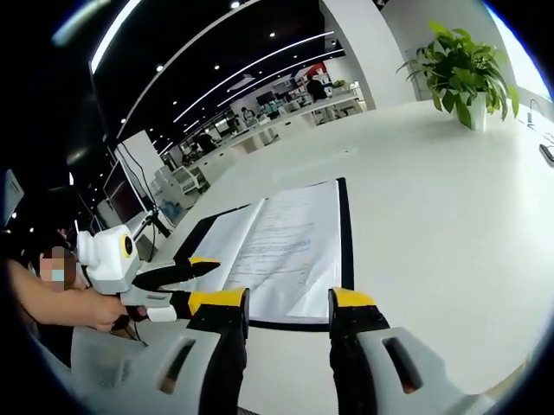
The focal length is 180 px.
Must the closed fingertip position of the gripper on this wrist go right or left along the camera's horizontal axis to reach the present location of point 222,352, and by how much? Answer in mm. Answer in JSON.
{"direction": "left", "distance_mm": 27}

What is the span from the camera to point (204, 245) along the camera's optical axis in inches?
16.93

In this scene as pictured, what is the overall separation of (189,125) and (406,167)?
20.608ft

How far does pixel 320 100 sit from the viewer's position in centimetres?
357.0

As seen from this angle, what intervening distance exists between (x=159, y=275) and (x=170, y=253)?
1.217 feet

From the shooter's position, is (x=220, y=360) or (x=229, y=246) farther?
(x=229, y=246)

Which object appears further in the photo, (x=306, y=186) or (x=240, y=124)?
(x=240, y=124)

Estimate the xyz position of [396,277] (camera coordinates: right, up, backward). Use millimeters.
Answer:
(127, -76, -170)

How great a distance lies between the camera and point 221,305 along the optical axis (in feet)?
0.261

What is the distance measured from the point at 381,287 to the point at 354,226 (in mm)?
114

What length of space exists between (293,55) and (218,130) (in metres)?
3.776

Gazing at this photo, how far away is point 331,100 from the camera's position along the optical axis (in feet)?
7.993

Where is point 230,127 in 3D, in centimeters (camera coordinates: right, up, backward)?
(-172.8, 270.7, -528.7)

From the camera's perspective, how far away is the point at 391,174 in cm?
32.5

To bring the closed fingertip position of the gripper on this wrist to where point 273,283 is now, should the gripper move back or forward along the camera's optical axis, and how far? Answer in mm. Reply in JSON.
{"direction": "forward", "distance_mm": 109}

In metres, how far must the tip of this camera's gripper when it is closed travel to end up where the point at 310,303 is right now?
0.077

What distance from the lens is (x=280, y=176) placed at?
1.874ft

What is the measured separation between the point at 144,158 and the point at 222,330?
4.898 meters

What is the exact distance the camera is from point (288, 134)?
91.17 inches

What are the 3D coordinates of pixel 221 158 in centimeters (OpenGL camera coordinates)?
(-96.6, 80.7, -260.4)

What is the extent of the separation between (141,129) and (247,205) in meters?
5.273

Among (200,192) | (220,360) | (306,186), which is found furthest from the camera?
(200,192)

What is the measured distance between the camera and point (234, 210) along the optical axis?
0.521m

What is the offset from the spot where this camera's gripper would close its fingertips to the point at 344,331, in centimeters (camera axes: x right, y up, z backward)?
(2.2, 1.0, 6.2)

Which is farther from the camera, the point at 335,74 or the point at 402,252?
the point at 335,74

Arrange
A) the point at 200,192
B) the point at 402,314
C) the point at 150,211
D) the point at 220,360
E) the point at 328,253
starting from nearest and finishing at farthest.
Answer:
1. the point at 220,360
2. the point at 402,314
3. the point at 328,253
4. the point at 150,211
5. the point at 200,192

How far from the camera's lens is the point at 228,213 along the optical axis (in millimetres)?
517
